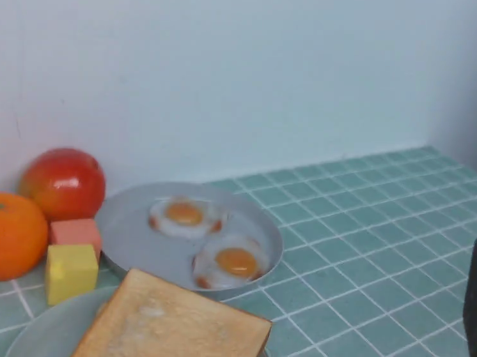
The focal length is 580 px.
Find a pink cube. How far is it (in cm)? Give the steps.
Position in the image: (70, 231)
Endpoints: (50, 224), (101, 241)
Size in pixels = √((101 - 50)² + (241 - 224)²) = 54 px
Physical size ≈ 4.7 cm
Depth = focal length · physical size / size in pixels = 580 · 4.7 / 54 = 50.5 cm
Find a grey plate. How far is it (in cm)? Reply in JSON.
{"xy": [153, 252], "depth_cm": 54.6}
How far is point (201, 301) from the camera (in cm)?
42.5
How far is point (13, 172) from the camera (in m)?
0.548
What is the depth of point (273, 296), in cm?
53.6
